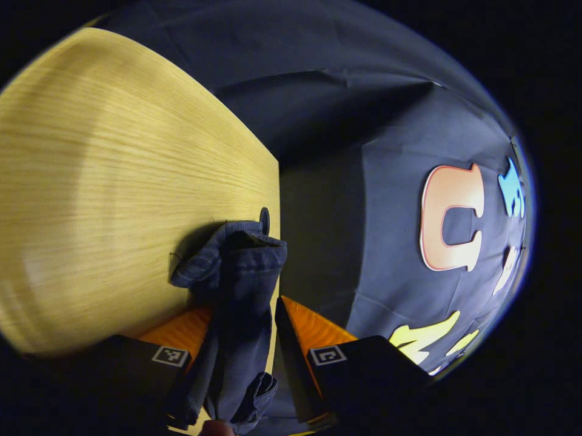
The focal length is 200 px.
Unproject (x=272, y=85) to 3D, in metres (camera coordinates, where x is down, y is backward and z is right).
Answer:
(-0.365, -0.366, -0.024)

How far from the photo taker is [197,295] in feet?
0.415

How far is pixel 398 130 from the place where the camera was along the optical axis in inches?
14.45

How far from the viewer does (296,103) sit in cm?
39.5

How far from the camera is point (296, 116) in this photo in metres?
0.411

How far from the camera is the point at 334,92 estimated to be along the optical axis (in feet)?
1.212

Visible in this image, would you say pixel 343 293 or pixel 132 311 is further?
pixel 343 293

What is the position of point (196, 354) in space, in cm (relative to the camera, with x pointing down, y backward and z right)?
(6.8, -5.6, -3.7)

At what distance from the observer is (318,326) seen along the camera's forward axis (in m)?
0.094

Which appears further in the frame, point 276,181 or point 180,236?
point 276,181

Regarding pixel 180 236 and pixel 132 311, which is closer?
pixel 132 311

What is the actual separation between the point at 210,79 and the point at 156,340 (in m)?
0.531

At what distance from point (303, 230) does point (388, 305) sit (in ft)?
1.033

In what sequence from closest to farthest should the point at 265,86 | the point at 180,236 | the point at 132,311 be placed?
1. the point at 132,311
2. the point at 180,236
3. the point at 265,86

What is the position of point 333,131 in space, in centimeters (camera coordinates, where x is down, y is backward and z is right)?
(-22.4, -40.4, 10.8)

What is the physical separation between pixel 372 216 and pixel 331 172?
0.139 metres

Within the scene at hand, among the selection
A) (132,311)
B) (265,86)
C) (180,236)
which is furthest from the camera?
(265,86)

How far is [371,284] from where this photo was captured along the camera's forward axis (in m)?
0.406

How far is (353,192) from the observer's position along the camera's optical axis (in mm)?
403

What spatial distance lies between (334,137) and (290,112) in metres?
0.126

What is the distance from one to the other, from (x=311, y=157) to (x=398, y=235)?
0.928ft

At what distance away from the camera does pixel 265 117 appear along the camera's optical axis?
1.377ft

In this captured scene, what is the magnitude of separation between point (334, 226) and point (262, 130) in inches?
12.24
